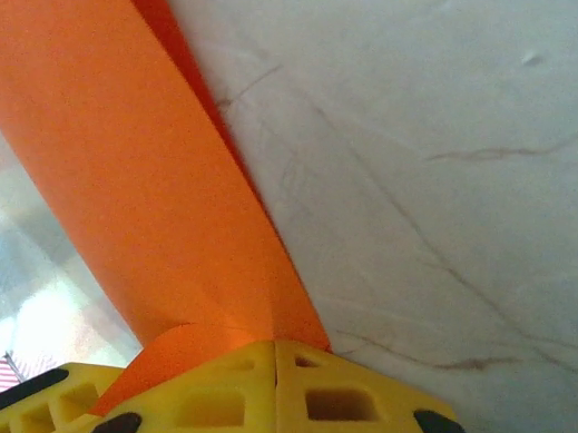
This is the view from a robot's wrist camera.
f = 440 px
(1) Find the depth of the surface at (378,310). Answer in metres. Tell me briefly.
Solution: The estimated depth of the surface at (378,310) from the camera is 0.070 metres.
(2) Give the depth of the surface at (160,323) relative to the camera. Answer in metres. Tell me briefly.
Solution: Along the camera's viewing axis, the surface at (160,323) is 0.131 metres out.
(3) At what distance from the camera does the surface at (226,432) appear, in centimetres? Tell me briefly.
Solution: The surface at (226,432) has a depth from the camera of 6.0 centimetres.
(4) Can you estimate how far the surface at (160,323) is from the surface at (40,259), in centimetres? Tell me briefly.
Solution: A string stretched from the surface at (40,259) to the surface at (160,323) would measure 11.5 centimetres.
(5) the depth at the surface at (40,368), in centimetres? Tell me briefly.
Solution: The surface at (40,368) appears at a camera distance of 40.1 centimetres.
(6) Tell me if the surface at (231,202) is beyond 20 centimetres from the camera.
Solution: No
